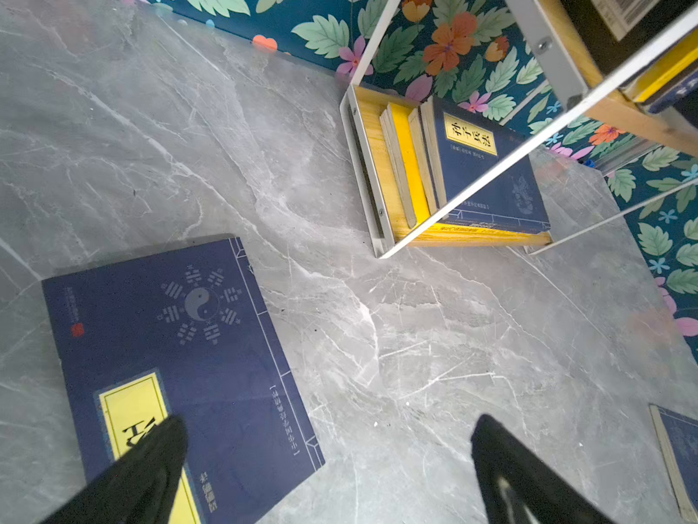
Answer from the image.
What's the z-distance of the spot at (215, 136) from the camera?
Its depth is about 28.7cm.
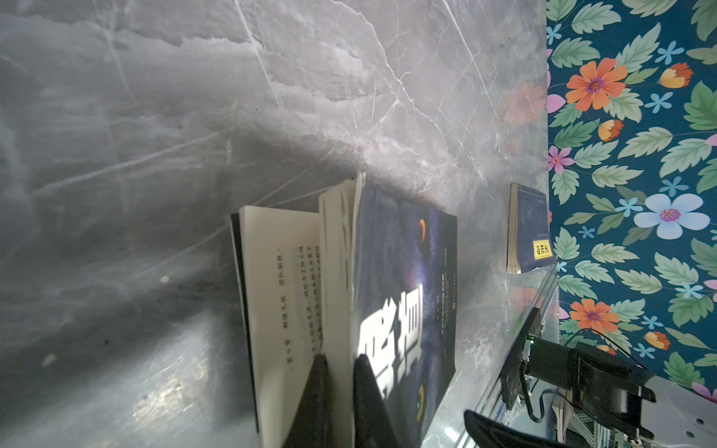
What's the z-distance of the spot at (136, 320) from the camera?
Its depth is about 10.1cm.
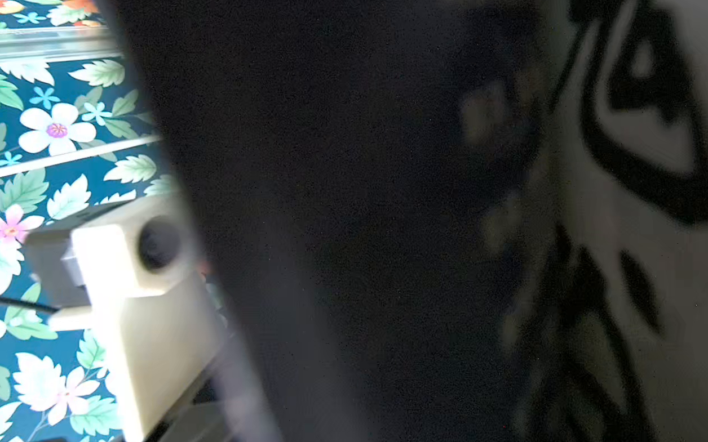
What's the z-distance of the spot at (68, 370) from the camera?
Its depth is about 73.8cm.
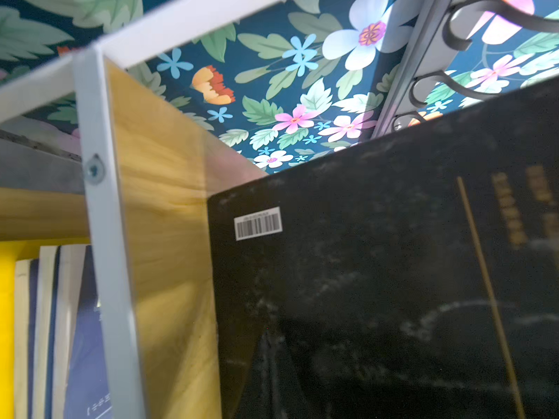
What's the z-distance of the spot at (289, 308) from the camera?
Its depth is about 9.0cm.
